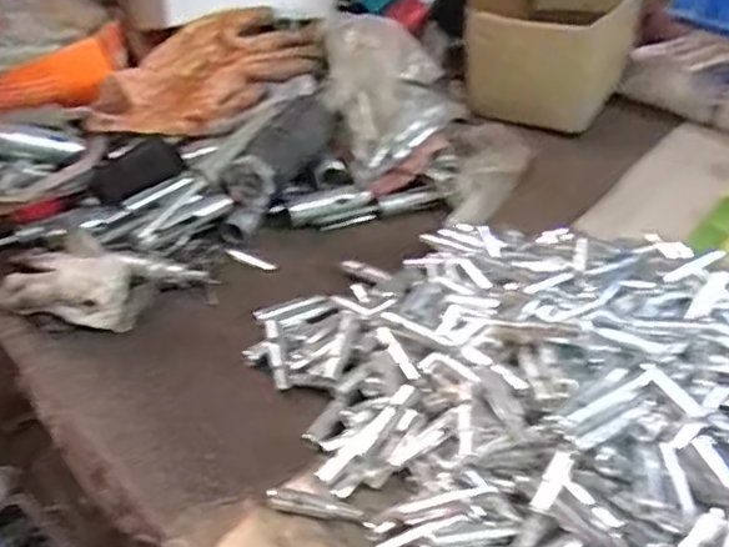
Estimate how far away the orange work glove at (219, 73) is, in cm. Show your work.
Edge pixels: (88, 125), (314, 27)
Actual size ≈ 20.8 cm
Apparent size = √((314 − 88)² + (125 − 27)²) = 246 px
Focal length ≈ 710 px
Distance = focal length × actual size ÷ apparent size = 710 × 20.8 ÷ 246 = 60.0 cm
